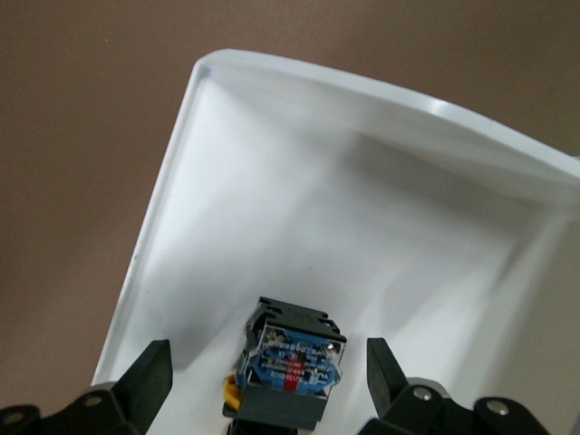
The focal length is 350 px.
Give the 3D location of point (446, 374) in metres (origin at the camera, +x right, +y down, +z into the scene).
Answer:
(0.078, 0.079, 0.177)

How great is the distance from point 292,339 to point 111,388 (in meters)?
0.063

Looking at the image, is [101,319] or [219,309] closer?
[219,309]

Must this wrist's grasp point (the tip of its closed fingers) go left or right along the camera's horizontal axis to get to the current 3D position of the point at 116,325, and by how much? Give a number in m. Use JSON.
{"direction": "left", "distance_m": 0.060}

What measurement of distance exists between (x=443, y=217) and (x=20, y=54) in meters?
0.366

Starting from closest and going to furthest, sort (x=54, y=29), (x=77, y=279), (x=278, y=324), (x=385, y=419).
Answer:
1. (x=385, y=419)
2. (x=278, y=324)
3. (x=54, y=29)
4. (x=77, y=279)

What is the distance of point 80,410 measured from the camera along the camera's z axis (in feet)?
0.329

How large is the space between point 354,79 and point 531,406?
156 millimetres

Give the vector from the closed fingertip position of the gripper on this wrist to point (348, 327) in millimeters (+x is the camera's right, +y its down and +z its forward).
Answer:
(38, -8, 2)

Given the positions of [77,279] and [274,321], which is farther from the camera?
[77,279]

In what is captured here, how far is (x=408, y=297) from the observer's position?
6.58 inches

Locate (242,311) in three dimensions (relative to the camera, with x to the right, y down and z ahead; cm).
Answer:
(-2.2, 4.1, 15.5)

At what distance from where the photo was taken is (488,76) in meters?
0.381

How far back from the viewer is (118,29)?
1.025 feet

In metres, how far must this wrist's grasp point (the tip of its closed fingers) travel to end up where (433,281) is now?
0.084

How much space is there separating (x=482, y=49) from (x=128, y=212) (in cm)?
40.7

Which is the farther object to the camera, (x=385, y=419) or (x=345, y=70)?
(x=345, y=70)

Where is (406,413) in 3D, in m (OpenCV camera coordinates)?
(0.032, 0.054, 0.097)

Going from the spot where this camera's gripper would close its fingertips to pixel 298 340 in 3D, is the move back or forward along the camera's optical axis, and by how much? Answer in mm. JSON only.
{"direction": "back", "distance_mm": 30}

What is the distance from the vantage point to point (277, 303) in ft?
0.511

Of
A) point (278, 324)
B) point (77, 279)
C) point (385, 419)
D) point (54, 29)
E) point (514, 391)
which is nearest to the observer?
point (385, 419)

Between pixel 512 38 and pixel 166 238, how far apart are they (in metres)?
0.429

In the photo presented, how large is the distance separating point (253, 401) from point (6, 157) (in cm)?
32.8

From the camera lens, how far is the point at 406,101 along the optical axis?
9.7 centimetres

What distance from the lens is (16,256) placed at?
329 mm

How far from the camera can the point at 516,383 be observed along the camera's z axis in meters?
0.159

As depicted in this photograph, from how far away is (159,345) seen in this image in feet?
0.466
